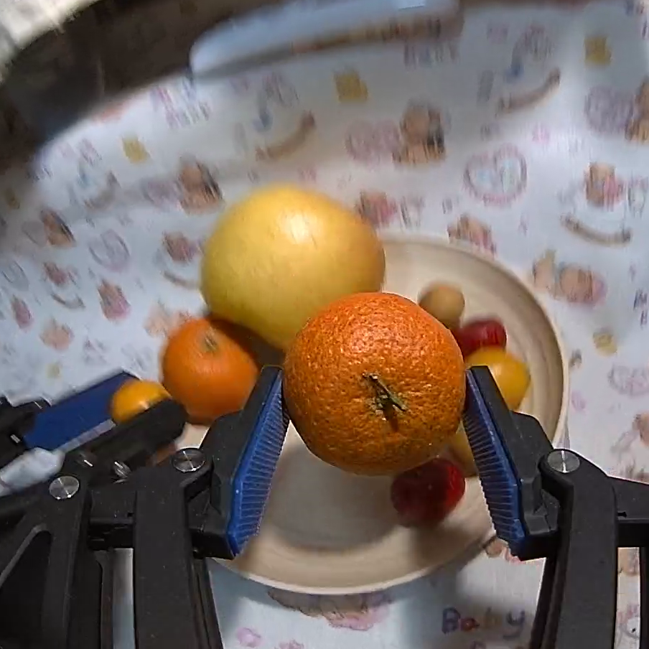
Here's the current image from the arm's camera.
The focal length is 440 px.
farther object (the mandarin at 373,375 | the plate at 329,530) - the plate
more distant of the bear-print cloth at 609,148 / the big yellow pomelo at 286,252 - the bear-print cloth
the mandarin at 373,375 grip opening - 4.6 cm
